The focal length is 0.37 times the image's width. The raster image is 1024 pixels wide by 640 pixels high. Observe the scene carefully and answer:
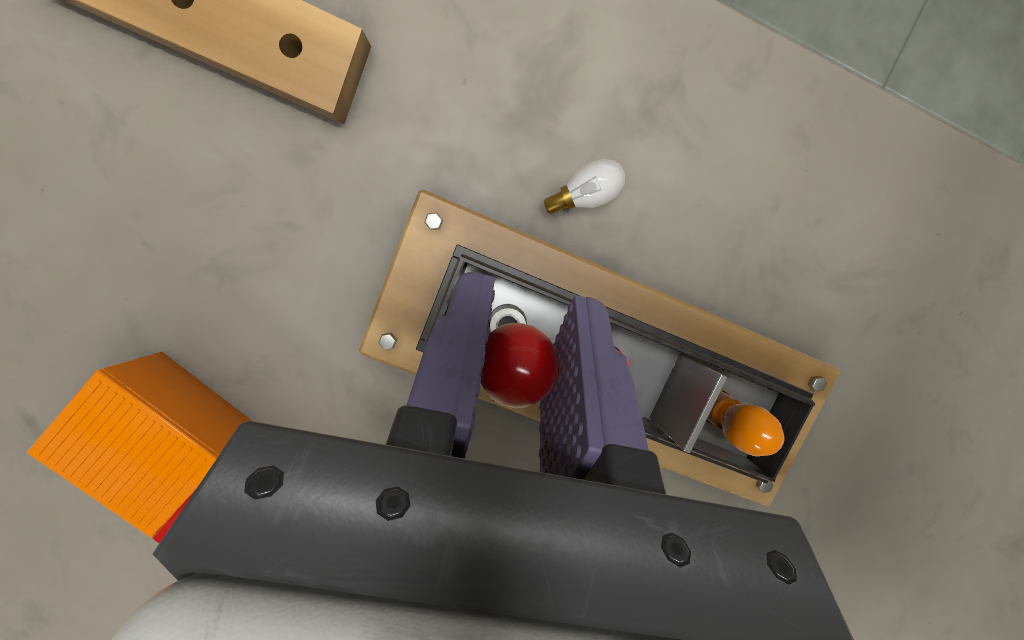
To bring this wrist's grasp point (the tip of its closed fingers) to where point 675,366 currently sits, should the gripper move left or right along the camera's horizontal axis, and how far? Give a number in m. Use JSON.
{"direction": "right", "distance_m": 0.092}

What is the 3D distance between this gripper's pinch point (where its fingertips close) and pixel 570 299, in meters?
0.083

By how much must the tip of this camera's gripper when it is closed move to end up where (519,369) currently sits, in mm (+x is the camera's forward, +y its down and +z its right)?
(-23, 10, -1)

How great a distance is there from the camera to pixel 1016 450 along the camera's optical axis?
0.294 m

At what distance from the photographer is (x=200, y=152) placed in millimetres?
230

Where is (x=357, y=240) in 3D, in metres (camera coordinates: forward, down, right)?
(0.243, -0.047, -0.092)

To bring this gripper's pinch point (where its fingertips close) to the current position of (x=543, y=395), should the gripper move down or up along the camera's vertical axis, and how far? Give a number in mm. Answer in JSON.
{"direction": "down", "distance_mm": 18}

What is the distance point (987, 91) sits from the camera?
1.057 metres

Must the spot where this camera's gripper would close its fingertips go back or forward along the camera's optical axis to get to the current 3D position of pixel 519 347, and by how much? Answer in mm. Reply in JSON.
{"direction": "back", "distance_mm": 21}

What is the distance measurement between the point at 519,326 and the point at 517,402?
2.2 centimetres

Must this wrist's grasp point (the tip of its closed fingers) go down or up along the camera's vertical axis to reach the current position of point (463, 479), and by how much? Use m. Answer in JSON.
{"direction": "down", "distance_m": 0.021}

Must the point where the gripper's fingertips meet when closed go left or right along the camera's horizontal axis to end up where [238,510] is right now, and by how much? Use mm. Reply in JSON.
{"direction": "left", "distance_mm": 38}

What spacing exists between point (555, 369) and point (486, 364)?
2.0cm

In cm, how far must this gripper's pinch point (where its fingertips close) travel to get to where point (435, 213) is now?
11.6

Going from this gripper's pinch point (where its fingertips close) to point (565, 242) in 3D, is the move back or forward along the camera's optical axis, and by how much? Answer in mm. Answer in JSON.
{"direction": "forward", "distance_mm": 119}

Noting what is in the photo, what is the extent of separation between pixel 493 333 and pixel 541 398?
23 millimetres

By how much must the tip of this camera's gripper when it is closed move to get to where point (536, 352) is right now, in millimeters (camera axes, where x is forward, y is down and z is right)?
(-21, 5, 4)

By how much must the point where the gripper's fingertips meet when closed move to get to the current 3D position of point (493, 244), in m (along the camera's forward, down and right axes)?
(0.097, -0.046, -0.013)

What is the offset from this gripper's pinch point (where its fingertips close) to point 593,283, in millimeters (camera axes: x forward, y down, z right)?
(104, -25, 44)

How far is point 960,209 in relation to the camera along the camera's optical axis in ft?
0.866
